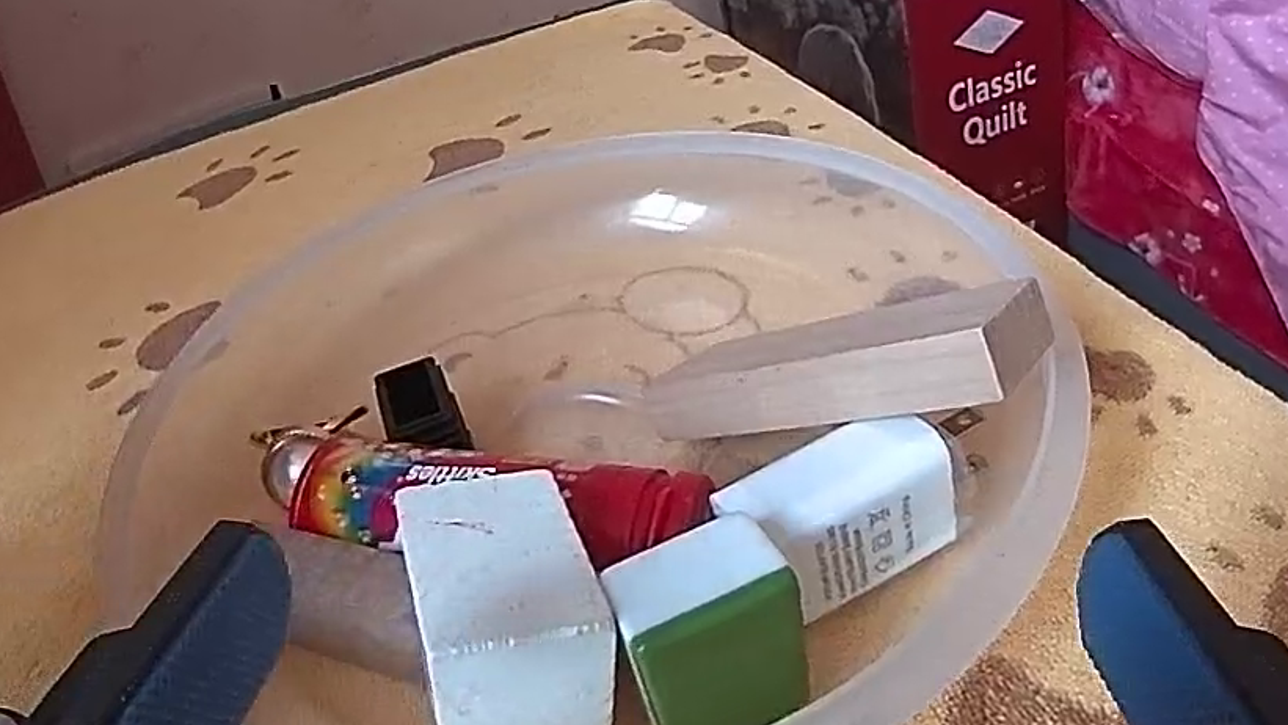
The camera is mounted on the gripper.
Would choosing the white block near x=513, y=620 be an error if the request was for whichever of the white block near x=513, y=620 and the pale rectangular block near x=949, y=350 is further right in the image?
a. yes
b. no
a
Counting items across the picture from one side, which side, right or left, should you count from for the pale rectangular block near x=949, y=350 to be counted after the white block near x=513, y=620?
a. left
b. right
a
